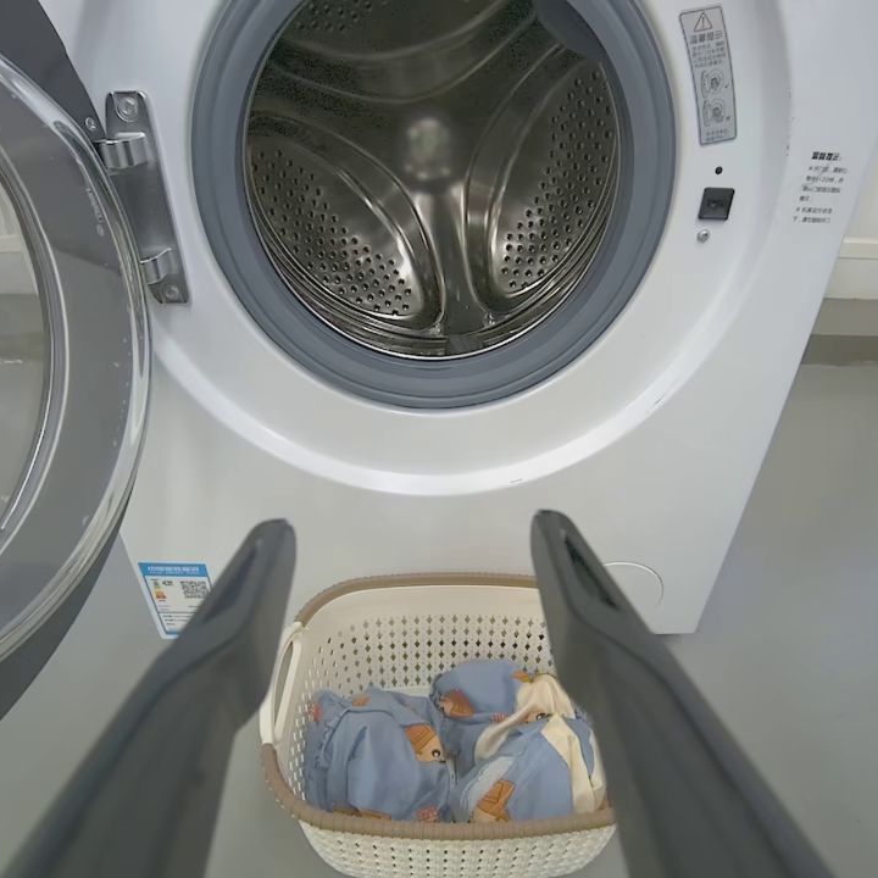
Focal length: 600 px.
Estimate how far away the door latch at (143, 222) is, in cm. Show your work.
Actual span: about 13.6 cm
Edges: (113, 93), (162, 303)
Span in pixels = sqrt((162 - 113)^2 + (303 - 93)^2) = 216 px
Distance from the camera = focal length * actual span / span in pixels = 600 * 13.6 / 216 = 37.8 cm
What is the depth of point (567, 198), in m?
0.44
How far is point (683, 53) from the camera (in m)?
0.36
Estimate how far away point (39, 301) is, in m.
0.30
